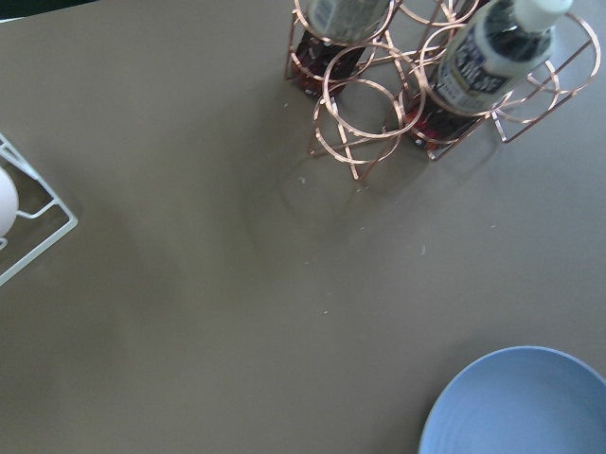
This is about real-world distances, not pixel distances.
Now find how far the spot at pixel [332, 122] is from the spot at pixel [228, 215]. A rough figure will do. 0.15 m
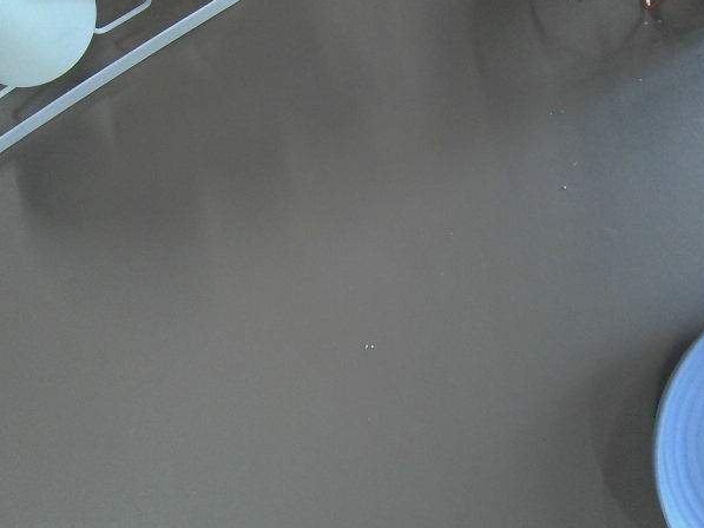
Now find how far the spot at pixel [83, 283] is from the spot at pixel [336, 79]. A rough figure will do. 0.22 m
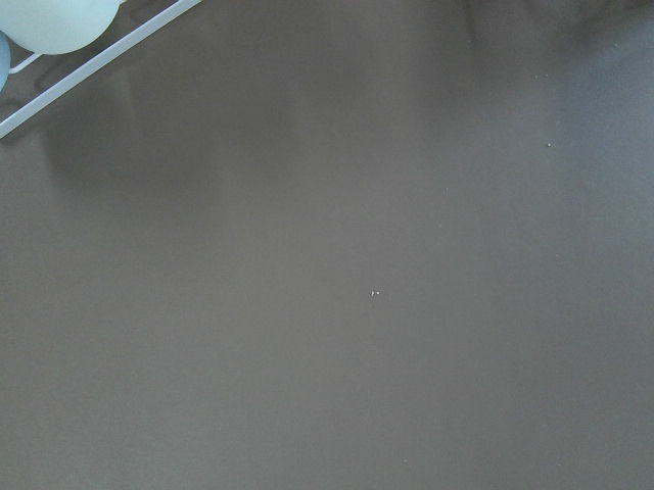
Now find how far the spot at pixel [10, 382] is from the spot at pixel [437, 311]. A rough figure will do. 0.32 m
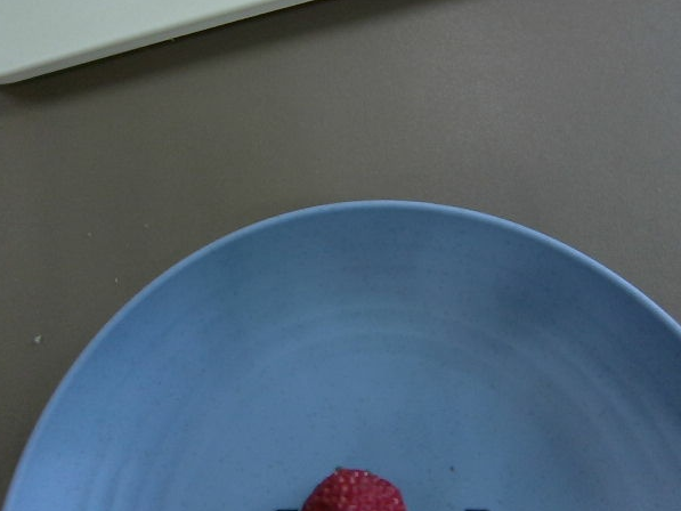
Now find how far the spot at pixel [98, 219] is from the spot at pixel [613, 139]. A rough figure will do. 0.20 m
